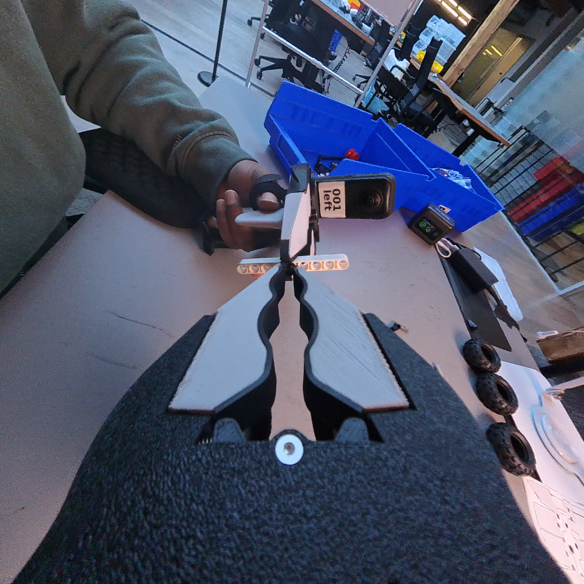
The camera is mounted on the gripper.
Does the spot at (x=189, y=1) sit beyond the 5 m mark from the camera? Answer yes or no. No
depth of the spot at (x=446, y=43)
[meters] 4.03
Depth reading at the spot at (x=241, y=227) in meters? 0.23
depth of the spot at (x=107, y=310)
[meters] 0.21
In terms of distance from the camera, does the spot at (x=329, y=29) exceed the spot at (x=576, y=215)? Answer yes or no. No
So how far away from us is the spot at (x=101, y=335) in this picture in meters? 0.20
